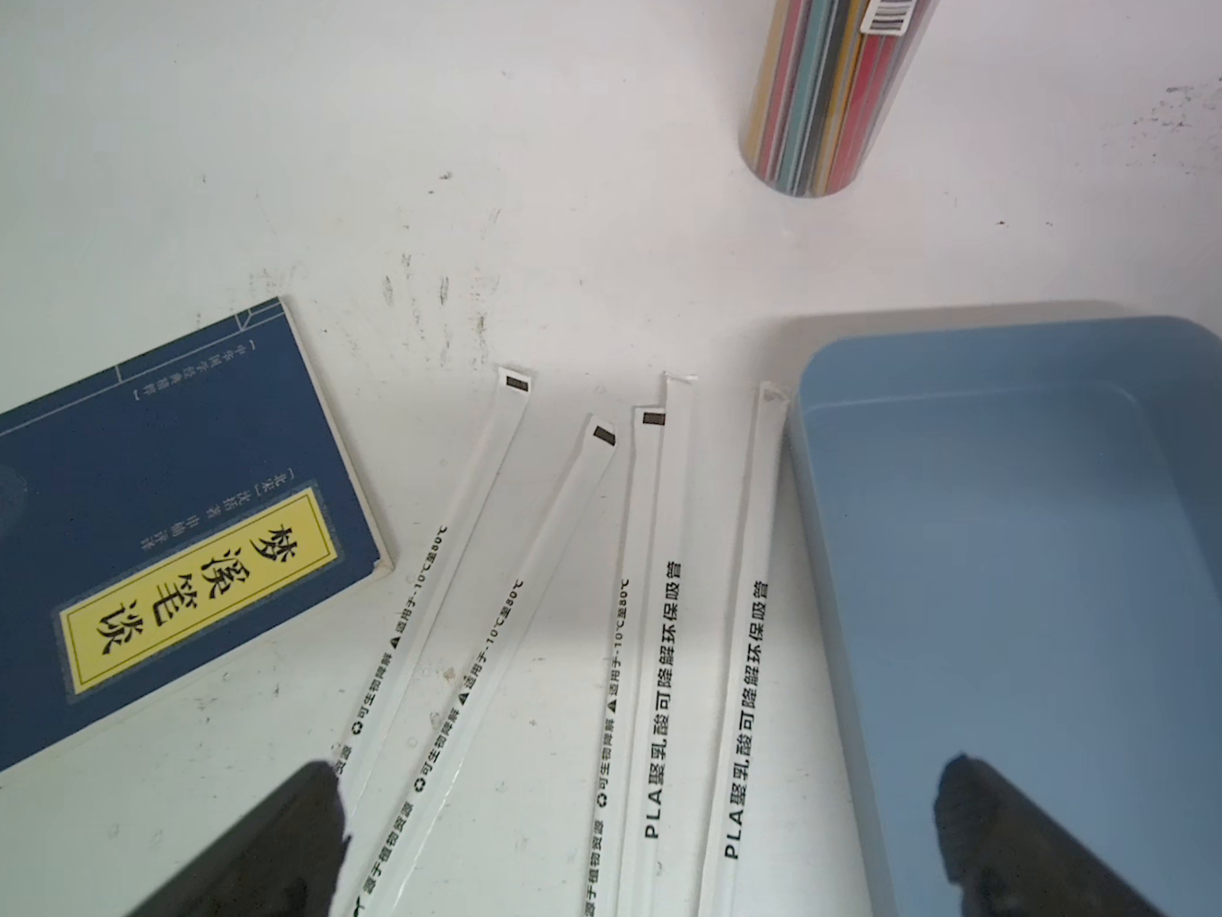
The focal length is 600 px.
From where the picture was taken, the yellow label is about 21.9 centimeters away.
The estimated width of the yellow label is 3.0 centimeters.
